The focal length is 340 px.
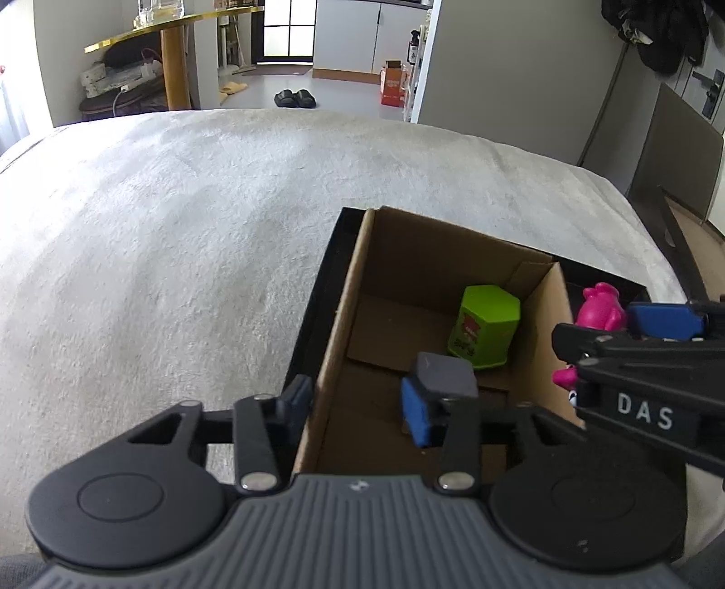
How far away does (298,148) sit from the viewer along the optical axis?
508mm

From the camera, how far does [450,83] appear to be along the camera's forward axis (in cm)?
124.2

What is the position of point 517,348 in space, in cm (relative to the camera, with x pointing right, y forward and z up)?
(13.4, 25.9, -3.8)

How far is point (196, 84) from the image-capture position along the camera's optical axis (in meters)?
1.270

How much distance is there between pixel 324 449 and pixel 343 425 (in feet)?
0.073

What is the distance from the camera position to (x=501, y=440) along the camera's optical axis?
86 millimetres

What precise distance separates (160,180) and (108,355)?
0.998ft

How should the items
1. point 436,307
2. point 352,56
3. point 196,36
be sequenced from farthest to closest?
point 352,56
point 196,36
point 436,307

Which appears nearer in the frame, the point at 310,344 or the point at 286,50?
the point at 310,344

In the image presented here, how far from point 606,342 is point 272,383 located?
0.223 metres

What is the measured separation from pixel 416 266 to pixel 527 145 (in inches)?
62.66

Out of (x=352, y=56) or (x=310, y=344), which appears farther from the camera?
(x=352, y=56)

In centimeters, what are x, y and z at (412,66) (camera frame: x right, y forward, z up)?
(29.0, 145.0, 125.5)

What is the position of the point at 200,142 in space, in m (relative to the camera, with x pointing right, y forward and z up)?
(-0.284, 0.514, 0.291)

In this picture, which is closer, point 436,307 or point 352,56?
point 436,307

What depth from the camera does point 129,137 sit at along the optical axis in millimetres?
532

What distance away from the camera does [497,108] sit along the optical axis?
129.4 cm

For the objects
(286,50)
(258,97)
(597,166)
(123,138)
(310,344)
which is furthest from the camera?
(286,50)

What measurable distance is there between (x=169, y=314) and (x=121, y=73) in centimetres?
147.4

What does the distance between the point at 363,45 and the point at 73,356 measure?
2.666m

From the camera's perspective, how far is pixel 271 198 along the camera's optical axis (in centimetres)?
40.2

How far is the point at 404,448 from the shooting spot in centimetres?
22.0

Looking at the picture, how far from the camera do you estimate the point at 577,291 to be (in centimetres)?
34.6
